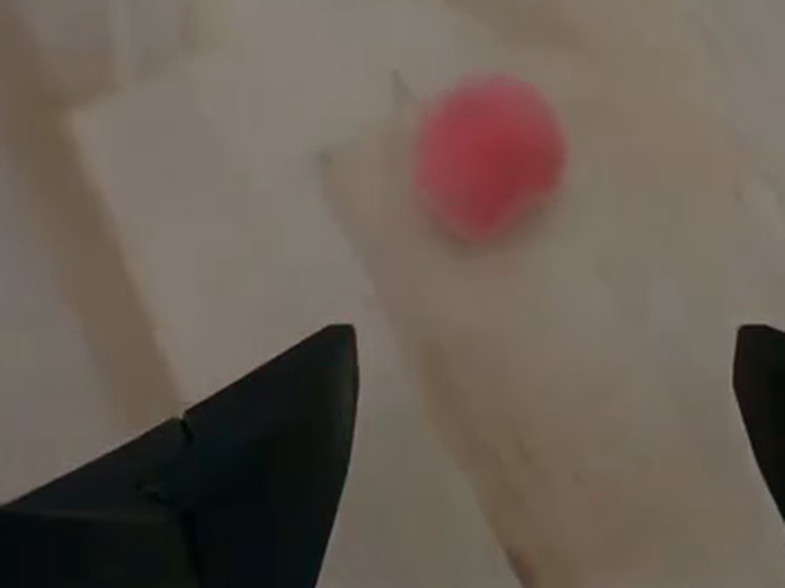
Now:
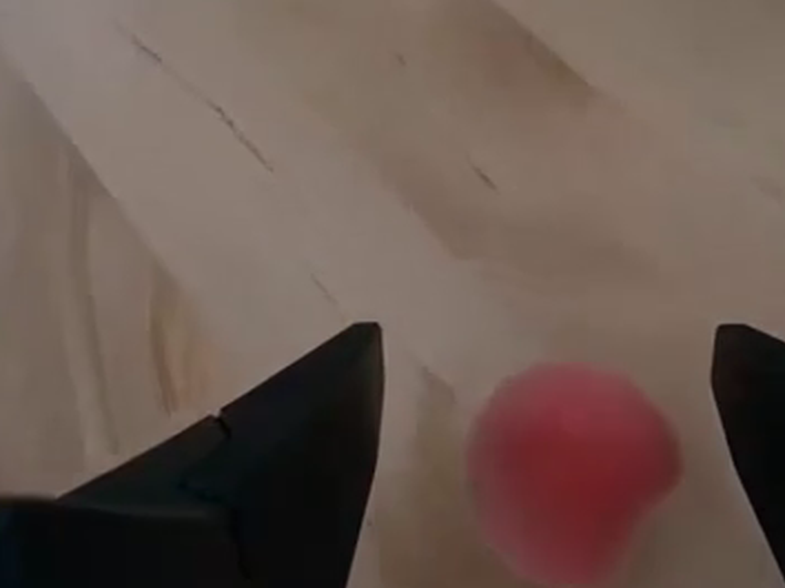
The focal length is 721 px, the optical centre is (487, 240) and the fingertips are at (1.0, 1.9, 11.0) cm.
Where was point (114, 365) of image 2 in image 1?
[149, 10]
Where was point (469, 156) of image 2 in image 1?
out of view
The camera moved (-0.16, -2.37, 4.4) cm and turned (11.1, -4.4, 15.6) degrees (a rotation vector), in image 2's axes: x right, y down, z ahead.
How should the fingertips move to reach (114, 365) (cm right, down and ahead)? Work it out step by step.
Same point in image 1: (149, 10)
Lens distortion: small
With the camera's turn undone = (149, 10) rotated by (-11.1, 4.4, -15.6) degrees = (195, 245)
Parallax in y = 245 - 365 = -120 px
Pixels from centre = 245 - 240 = 5 px
Depth = (focal length × move down - pixels from centre × move ahead) / parallax = (721 × (-2.37) - 5 × 4.4) / (-120) = (-1708.77 - 22) / (-120) = -1730.77 / (-120) = 14.4 cm
Right of the camera = (x - centre x) × depth / focal length = (114 - 487) × 14.4 / 721 = -7.4 cm
Down from the camera = (y - centre y) × depth / focal length = (365 - 240) × 14.4 / 721 = 2.5 cm
Offset = (right, down, depth) - fingertips = (-7.4, 2.5, 14.4) - (1.0, 1.9, 11.0) = (-8.4, 0.6, 3.4) cm
Between the fingers? no
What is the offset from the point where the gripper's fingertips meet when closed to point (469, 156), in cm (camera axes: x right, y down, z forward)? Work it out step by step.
Same point in image 1: out of view, so can't triangulate
Estimated depth ≈ 15.6 cm
Right of the camera = (x - centre x) × depth / focal length = (469 - 487) × 15.6 / 721 = -0.4 cm
Down from the camera = (y - centre y) × depth / focal length = (156 - 240) × 15.6 / 721 = -1.8 cm
Offset = (right, down, depth) - fingertips = (-0.4, -1.8, 15.6) - (1.0, 1.9, 11.0) = (-1.4, -3.7, 4.6) cm
Between the fingers? no
